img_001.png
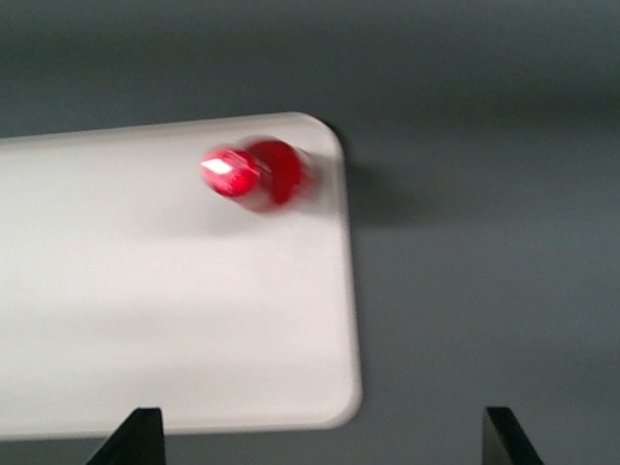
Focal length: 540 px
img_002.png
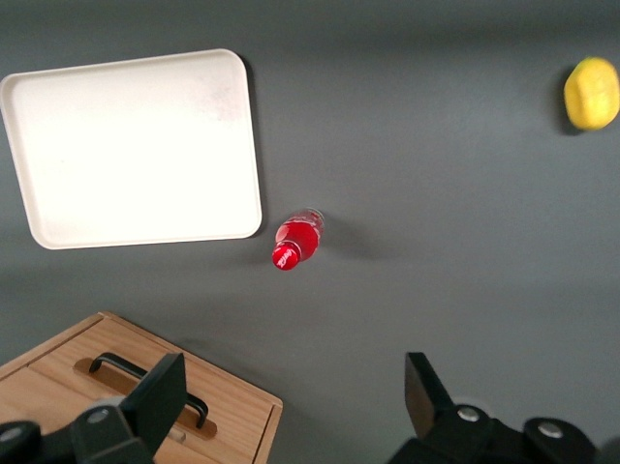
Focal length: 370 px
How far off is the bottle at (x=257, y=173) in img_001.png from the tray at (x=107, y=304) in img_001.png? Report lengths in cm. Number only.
24.3

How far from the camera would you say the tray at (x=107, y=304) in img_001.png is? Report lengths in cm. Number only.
49.5

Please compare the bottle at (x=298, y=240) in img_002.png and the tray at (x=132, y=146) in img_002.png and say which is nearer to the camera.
bottle

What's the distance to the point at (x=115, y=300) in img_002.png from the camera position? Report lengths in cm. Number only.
60.0

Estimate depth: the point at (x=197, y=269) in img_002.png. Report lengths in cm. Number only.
57.7

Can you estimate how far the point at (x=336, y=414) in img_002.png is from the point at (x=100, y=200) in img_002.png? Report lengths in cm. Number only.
50.4

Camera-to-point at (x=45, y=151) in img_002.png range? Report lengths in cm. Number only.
55.9

